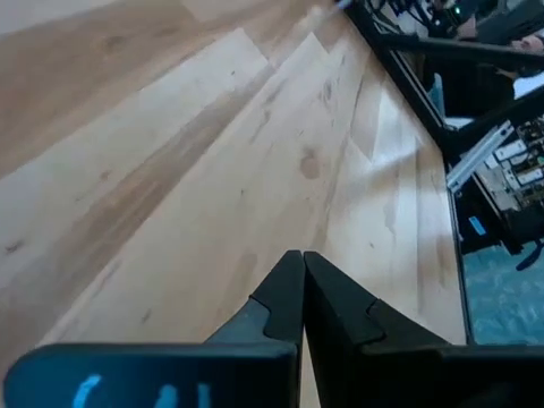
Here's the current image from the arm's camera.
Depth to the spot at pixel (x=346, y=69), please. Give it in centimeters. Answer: Roughly 44.5 centimeters from the viewpoint.
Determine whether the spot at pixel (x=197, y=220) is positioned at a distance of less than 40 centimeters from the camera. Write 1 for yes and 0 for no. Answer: 1
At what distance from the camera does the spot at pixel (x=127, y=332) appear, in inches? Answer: I'd estimate 5.1 inches.
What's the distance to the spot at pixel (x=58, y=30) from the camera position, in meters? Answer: About 0.162 meters from the camera.
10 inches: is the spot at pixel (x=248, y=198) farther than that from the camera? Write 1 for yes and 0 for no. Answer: 0
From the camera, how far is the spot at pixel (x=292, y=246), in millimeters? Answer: Approximately 221 millimeters.
